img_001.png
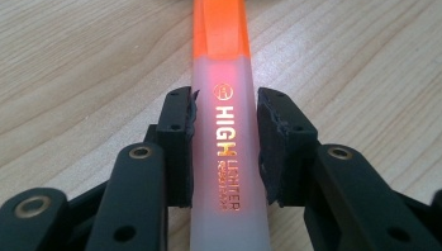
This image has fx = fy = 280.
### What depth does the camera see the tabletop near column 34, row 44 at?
0.122 m

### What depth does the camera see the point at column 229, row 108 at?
0.096 m

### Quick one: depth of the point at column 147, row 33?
0.128 m

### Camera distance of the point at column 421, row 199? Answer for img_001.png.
0.109 m

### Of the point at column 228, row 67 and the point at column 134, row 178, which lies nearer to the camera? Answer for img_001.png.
the point at column 134, row 178

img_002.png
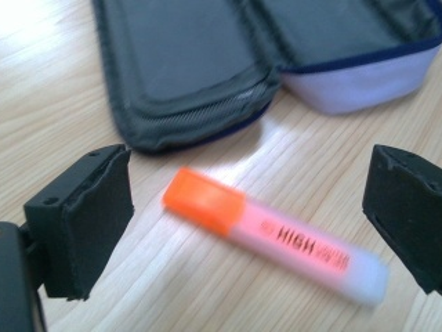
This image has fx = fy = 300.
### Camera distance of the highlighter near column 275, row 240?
0.150 m

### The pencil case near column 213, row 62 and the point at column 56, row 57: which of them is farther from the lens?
the point at column 56, row 57

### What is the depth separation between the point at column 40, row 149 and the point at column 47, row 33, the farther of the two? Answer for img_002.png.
0.045 m

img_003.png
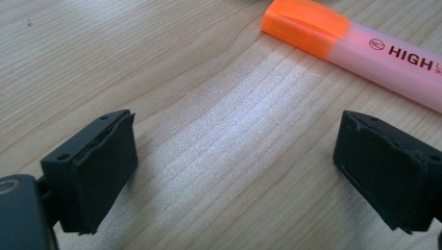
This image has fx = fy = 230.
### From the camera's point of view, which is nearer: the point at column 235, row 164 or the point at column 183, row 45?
the point at column 235, row 164

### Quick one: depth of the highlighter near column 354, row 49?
0.109 m

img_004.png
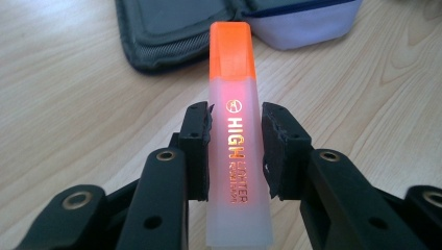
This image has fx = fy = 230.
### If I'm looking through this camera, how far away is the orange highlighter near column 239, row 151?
0.096 m

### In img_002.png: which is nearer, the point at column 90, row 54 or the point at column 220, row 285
the point at column 220, row 285

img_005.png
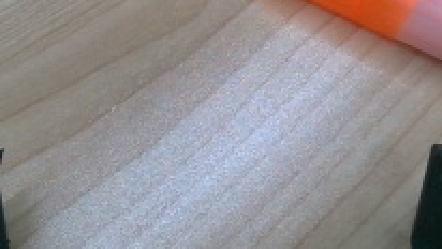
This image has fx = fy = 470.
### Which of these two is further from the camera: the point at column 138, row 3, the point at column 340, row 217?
the point at column 138, row 3

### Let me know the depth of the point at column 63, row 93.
0.112 m

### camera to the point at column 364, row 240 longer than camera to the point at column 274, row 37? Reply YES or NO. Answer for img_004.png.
NO

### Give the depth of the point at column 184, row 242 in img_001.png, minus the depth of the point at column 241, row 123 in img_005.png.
-0.021 m

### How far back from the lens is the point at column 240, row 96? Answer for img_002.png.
0.174 m

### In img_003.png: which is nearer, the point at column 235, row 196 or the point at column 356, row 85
the point at column 235, row 196

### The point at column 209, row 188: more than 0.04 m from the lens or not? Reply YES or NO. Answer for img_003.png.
YES

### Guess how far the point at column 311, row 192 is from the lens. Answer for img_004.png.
0.073 m

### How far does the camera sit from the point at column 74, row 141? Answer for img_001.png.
0.108 m

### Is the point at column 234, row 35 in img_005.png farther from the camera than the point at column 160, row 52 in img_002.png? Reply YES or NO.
NO

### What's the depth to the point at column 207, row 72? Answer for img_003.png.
0.117 m

